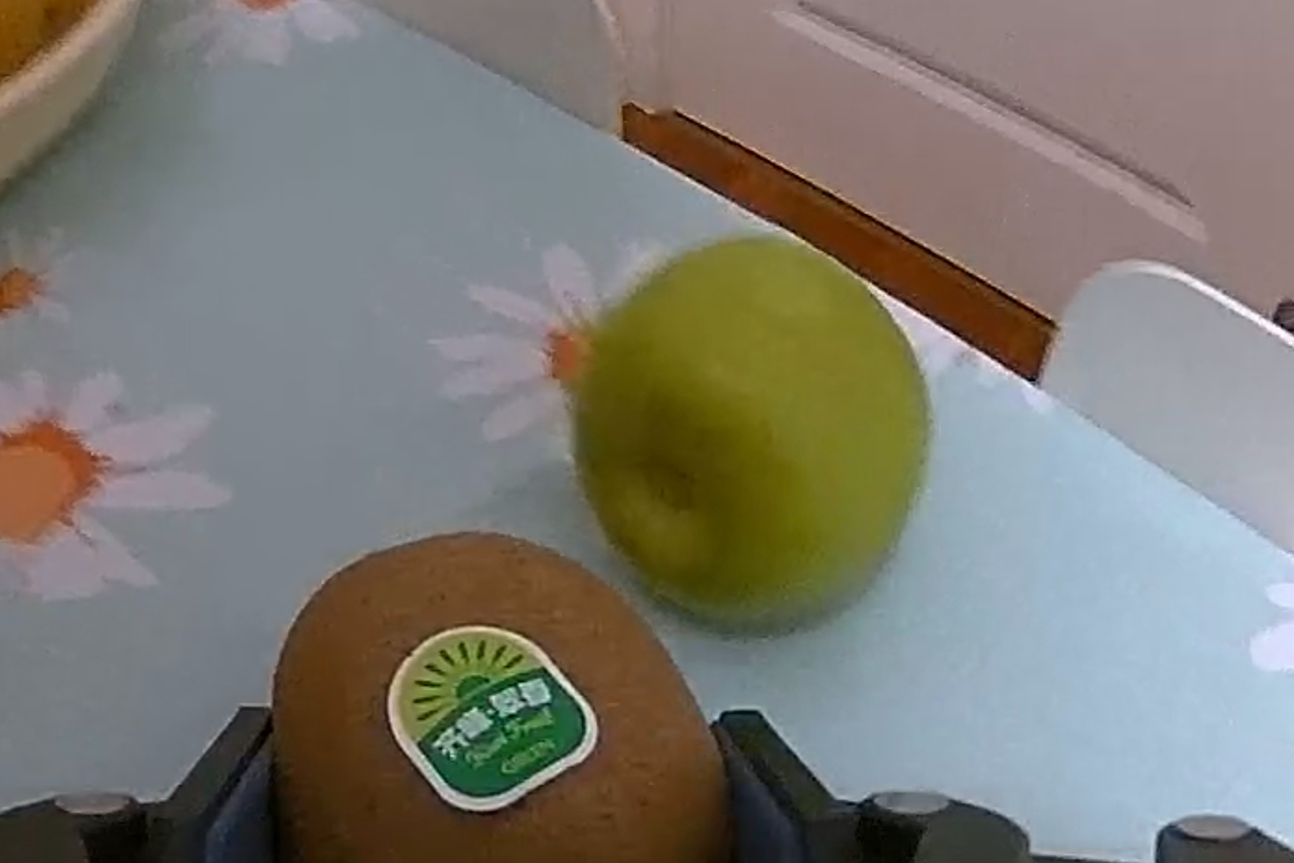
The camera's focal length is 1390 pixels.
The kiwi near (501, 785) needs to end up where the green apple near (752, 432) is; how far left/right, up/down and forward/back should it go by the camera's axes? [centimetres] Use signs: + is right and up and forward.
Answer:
(+3.2, +3.0, +5.8)
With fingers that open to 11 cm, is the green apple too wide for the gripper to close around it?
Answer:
no
